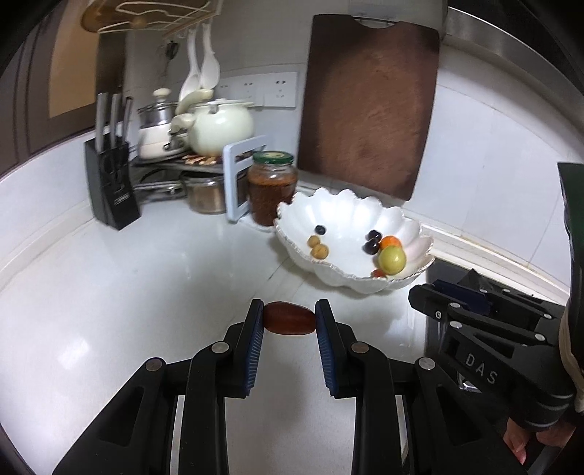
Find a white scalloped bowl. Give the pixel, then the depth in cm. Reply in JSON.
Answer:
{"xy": [339, 216], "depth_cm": 47.3}

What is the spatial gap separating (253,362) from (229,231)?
390 millimetres

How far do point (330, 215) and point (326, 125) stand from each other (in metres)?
0.196

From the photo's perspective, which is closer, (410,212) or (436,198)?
(436,198)

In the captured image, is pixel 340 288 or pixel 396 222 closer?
pixel 340 288

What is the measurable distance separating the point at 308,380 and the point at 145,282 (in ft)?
0.939

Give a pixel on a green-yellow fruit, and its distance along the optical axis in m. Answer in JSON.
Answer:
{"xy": [391, 258], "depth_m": 0.333}

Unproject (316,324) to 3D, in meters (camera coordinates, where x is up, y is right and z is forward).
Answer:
(-0.041, 0.014, 0.114)

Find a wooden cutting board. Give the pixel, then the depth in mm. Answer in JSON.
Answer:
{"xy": [369, 106], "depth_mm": 354}

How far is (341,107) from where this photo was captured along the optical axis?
380 millimetres

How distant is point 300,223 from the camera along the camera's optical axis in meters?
0.434

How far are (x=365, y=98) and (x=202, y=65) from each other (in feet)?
1.282

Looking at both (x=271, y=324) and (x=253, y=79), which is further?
(x=253, y=79)

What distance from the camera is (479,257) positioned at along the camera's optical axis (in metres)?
0.395

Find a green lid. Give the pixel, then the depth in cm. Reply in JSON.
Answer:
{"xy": [273, 158], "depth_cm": 39.0}

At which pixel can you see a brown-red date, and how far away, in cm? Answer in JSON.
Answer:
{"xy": [289, 322], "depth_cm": 11.2}

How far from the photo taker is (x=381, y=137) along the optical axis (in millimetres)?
376

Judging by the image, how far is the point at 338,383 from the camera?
65 mm

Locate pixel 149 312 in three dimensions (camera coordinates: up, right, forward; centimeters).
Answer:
(-9.2, -19.9, 26.6)

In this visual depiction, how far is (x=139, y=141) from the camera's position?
0.433 m

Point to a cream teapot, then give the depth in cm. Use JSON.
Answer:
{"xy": [219, 126], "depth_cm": 39.8}

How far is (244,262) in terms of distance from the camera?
37.2 centimetres

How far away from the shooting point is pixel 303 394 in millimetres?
202
